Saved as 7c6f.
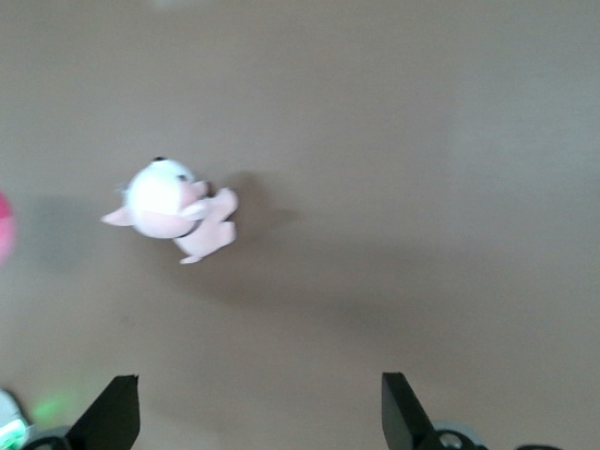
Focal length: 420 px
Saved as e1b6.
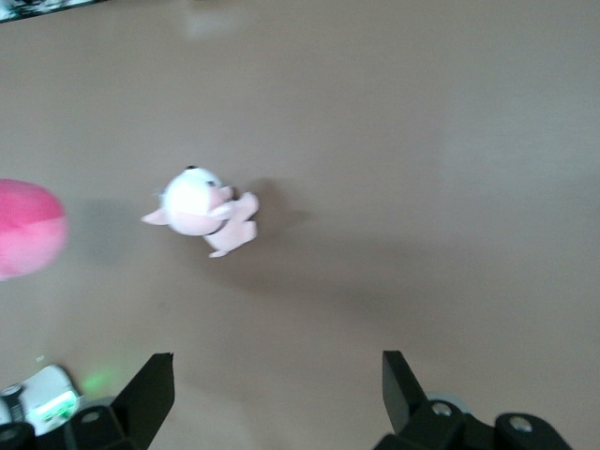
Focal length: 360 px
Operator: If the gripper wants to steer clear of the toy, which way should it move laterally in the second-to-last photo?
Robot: Right.
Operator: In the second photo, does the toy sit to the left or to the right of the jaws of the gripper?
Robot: Left.
